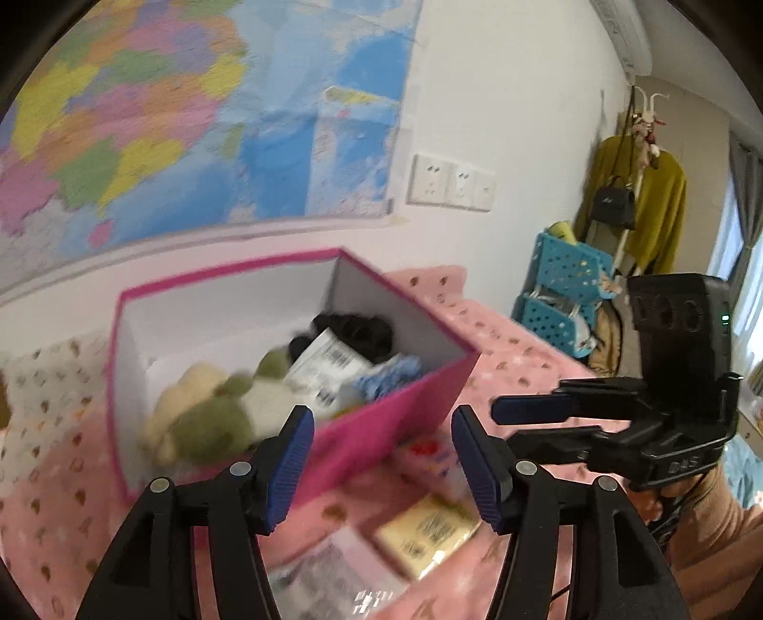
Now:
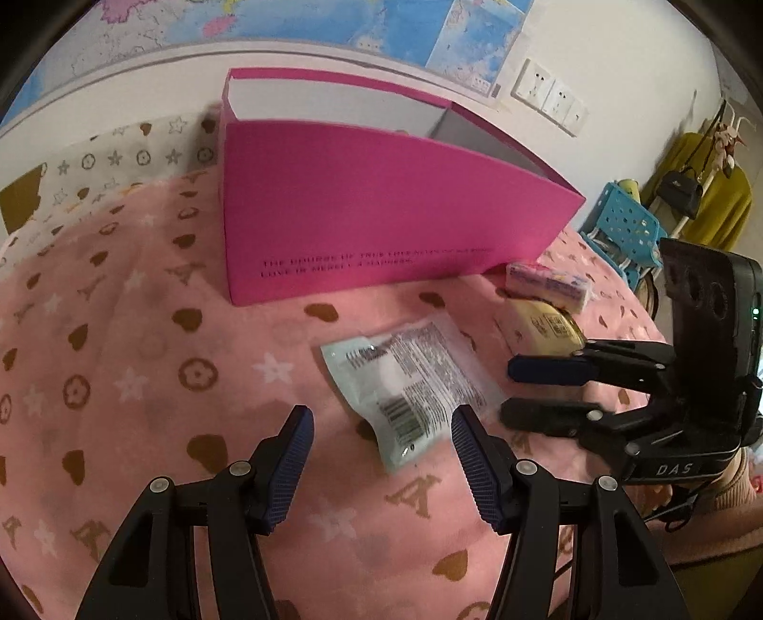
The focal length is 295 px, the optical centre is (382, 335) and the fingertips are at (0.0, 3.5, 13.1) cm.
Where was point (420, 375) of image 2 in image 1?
[323, 593]
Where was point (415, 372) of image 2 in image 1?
[318, 592]
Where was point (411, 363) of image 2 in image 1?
[314, 586]
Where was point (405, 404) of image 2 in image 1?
[312, 616]
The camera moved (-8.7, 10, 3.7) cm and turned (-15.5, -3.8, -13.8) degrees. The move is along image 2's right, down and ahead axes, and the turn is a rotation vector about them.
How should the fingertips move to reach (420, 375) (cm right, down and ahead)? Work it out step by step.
Same point in image 1: (323, 593)
Lens distortion: too large to triangulate
Depth by eye ~ 15.0 cm
Right of the camera = (x - centre x) * depth / focal length = (420 - 382) * 15.0 / 295 = 1.9 cm
Down from the camera = (y - centre y) * depth / focal length = (375 - 335) * 15.0 / 295 = 2.0 cm
From the fingertips = (right, down, depth) - fingertips = (1.9, 2.0, 15.0) - (0.0, 3.5, 13.1) = (1.9, -1.5, 1.9) cm
Would the fingertips close on that exact spot? no
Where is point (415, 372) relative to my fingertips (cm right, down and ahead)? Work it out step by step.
Same point in image 1: (318, 592)
Lens distortion: too large to triangulate
Depth by eye ~ 15.0 cm
Right of the camera = (x - centre x) * depth / focal length = (415 - 382) * 15.0 / 295 = 1.7 cm
Down from the camera = (y - centre y) * depth / focal length = (372 - 335) * 15.0 / 295 = 1.9 cm
From the fingertips = (right, down, depth) - fingertips = (1.7, 1.9, 15.0) - (0.0, 3.5, 13.1) = (1.7, -1.6, 1.9) cm
Would the fingertips close on that exact spot? no
